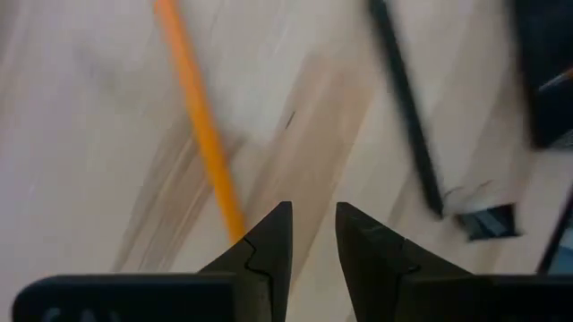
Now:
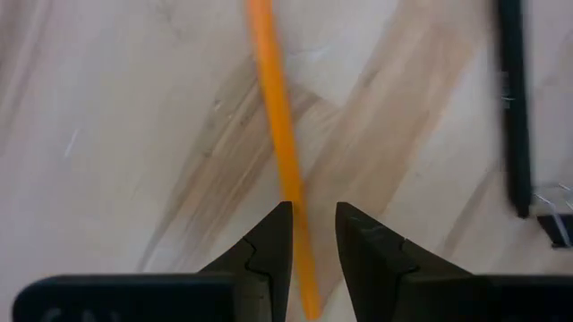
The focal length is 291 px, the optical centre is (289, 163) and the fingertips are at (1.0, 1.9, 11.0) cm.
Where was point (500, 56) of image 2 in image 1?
[396, 90]
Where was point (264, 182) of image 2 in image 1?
[207, 216]
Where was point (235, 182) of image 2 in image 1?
[179, 220]
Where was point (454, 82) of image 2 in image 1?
[361, 115]
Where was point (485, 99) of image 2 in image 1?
[389, 127]
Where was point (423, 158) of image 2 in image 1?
[347, 178]
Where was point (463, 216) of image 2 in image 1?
[389, 223]
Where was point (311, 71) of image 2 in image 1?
[236, 120]
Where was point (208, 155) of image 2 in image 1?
[155, 198]
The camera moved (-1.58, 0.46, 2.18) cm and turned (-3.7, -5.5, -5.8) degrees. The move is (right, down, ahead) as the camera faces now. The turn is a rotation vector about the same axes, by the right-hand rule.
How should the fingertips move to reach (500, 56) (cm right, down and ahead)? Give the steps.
Match in image 1: (396, 90)
Lens distortion: small
Corrected for the turn = (396, 90) rotated by (3.7, 5.5, 5.8) degrees = (440, 79)
Shift in x = 440 − 500 = -60 px
Pixels from centre = 440 − 289 = 151 px
Depth = (focal length × move right − pixels from centre × move ahead) ÷ shift = (291 × (-1.58) − 151 × 2.18) ÷ (-60) = (-459.78 − 329.18) ÷ (-60) = -788.96 ÷ (-60) = 13.1 cm
Right of the camera = (x − centre x) × depth ÷ focal length = (500 − 289) × 13.1 ÷ 291 = 9.5 cm
Down from the camera = (y − centre y) × depth ÷ focal length = (56 − 163) × 13.1 ÷ 291 = -4.8 cm
From the fingertips = (right, down, depth) − fingertips = (9.5, -4.8, 13.1) − (1.0, 1.9, 11.0) = (8.5, -6.7, 2.1) cm
Between the fingers? no
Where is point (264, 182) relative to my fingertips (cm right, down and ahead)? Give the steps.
Match in image 1: (207, 216)
Lens distortion: small
Corrected for the turn = (207, 216) rotated by (3.7, 5.5, 5.8) degrees = (233, 189)
Shift in x = 233 − 264 = -31 px
Pixels from centre = 233 − 289 = -56 px
Depth = (focal length × move right − pixels from centre × move ahead) ÷ shift = (291 × (-1.58) − (-56) × 2.18) ÷ (-31) = (-459.78 − (-122.08)) ÷ (-31) = -337.7 ÷ (-31) = 10.9 cm
Right of the camera = (x − centre x) × depth ÷ focal length = (264 − 289) × 10.9 ÷ 291 = -0.9 cm
Down from the camera = (y − centre y) × depth ÷ focal length = (182 − 163) × 10.9 ÷ 291 = 0.7 cm
From the fingertips = (right, down, depth) − fingertips = (-0.9, 0.7, 10.9) − (1.0, 1.9, 11.0) = (-1.9, -1.2, -0.1) cm
Between the fingers? maybe
